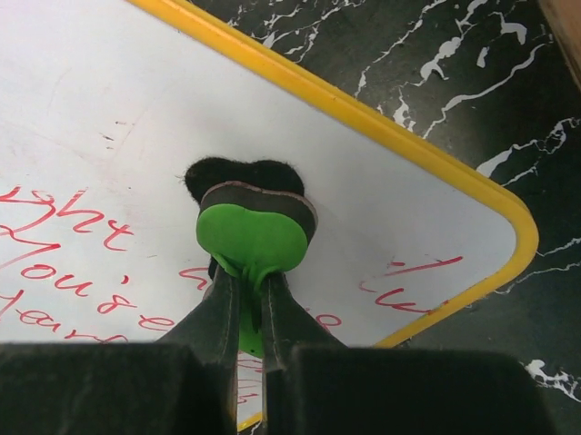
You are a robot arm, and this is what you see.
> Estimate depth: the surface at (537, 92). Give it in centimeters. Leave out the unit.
23.5
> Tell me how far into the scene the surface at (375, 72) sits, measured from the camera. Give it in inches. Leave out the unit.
9.9
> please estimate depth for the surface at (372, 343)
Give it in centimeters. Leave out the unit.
17.4
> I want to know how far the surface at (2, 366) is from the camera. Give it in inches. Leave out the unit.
1.2
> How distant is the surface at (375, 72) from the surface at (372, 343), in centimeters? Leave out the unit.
16.5
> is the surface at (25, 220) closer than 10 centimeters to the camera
nope
